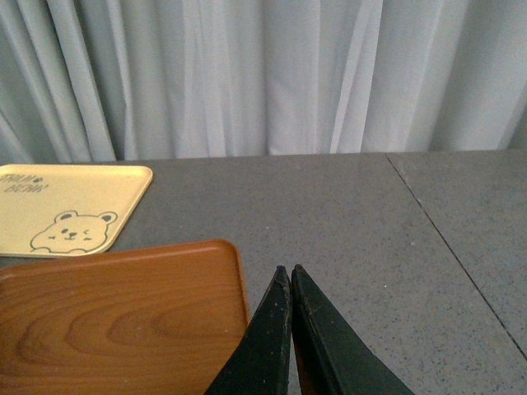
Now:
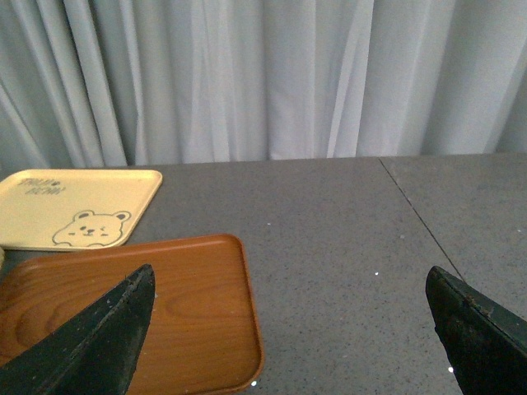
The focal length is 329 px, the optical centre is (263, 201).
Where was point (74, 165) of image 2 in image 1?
[59, 160]
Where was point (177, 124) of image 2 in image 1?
[169, 117]
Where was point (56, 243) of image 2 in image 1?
[34, 248]
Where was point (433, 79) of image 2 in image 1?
[446, 69]
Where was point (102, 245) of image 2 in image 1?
[84, 251]
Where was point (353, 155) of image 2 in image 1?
[358, 150]
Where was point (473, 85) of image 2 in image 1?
[490, 77]
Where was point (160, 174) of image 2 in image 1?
[151, 171]
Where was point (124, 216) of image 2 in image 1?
[110, 217]
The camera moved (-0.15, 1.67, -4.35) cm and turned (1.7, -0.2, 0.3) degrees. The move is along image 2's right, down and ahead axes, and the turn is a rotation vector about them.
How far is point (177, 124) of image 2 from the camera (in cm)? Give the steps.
Match in image 1: (169, 117)
Lens distortion: small
With the camera's turn undone = (169, 117) rotated by (-1.7, 0.2, -0.3) degrees = (170, 128)
Disparity in x = 170 - 177 = -7 px, too small to triangulate
Depth by eye ~ 65.7 cm
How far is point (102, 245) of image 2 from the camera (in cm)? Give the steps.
Match in image 1: (84, 251)
Lens distortion: small
With the camera's turn undone = (84, 251) rotated by (-1.7, 0.2, -0.3) degrees = (85, 262)
Disparity in x = 85 - 102 = -17 px
Pixels from centre = 85 - 263 = -178 px
Depth = (focal length * move right - pixels from centre * move ahead) / disparity = (329 * (-0.15) - (-178) * (-4.35)) / (-17) = (-49.35 - 774.3) / (-17) = -823.65 / (-17) = 48.4 cm
